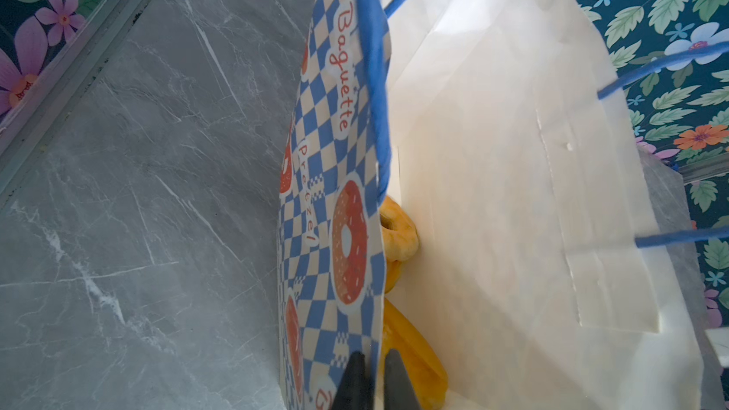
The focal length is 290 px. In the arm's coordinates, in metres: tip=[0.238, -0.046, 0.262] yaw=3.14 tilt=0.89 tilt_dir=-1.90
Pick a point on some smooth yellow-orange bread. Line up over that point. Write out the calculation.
Smooth yellow-orange bread: at (400, 240)
Going straight down, the gripper lands at: (291, 333)
Offset right in the picture ≈ 0.081 m
Offset up in the picture ≈ 0.077 m
Picture right, in the arm's axes = (cos(yaw), sin(yaw)) = (cos(3.14), sin(3.14)) = (-1.000, 0.002)
Picture up, in the arm's axes = (-sin(yaw), cos(yaw)) = (-0.002, -1.000)
Move = offset right · picture right + offset up · picture up = 0.081 · (-1.000, 0.002) + 0.077 · (-0.002, -1.000) = (-0.081, -0.077) m
New position = tip + move = (0.238, -0.046) + (-0.081, -0.077) = (0.157, -0.123) m
Length of the move = √((-0.081)² + (-0.077)²) = 0.112 m
Already lined up (within 0.02 m)? 0.112 ≥ 0.02, so no
